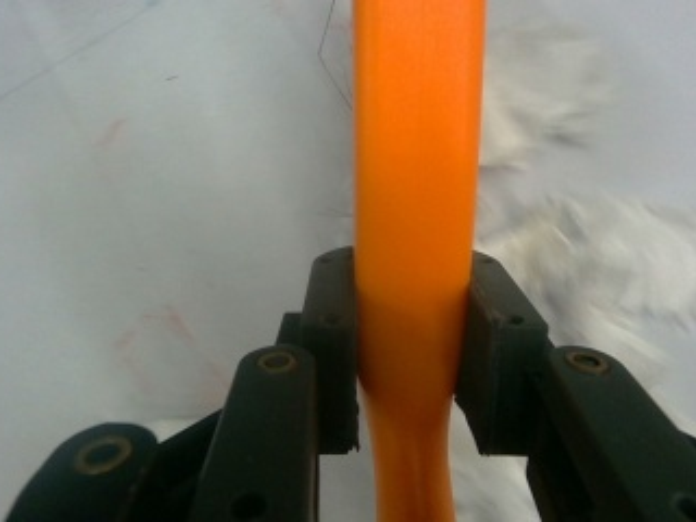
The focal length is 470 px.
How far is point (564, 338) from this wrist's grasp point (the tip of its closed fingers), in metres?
0.072

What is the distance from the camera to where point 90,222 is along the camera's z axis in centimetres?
17.7

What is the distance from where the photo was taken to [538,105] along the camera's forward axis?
0.539 ft

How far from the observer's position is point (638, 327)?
0.149 m

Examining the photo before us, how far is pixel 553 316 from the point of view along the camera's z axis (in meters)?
0.152

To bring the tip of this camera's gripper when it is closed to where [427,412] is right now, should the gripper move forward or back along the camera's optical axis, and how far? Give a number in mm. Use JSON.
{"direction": "back", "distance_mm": 21}

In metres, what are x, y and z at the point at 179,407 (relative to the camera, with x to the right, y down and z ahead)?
(-0.058, 0.050, 0.163)

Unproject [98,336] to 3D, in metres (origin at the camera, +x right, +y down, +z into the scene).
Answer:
(-0.089, 0.027, 0.170)

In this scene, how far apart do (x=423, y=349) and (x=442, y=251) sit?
0.062 feet

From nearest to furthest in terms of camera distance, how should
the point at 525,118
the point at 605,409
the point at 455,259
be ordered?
1. the point at 605,409
2. the point at 455,259
3. the point at 525,118

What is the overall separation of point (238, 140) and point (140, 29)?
0.211 ft

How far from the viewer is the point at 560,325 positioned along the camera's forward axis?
0.495ft

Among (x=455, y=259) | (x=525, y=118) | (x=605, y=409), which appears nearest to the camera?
(x=605, y=409)

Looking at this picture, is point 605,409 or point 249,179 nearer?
point 605,409

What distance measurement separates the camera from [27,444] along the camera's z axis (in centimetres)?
16.7

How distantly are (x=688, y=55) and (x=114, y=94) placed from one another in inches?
8.30

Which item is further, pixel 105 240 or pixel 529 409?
pixel 105 240

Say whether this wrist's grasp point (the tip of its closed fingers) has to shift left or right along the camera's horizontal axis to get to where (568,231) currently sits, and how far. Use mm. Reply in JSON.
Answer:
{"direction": "right", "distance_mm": 62}

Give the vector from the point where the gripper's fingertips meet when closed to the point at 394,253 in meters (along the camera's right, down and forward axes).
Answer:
(-0.003, -0.008, -0.028)

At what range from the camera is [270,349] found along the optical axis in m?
0.075

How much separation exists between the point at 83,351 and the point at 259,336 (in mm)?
65

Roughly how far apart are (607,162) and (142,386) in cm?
17.8

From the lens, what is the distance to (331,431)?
0.258 feet

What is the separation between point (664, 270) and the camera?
0.150 metres

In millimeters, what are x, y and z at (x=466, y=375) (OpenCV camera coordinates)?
(22, 21, 87)

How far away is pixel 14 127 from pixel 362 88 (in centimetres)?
17.4
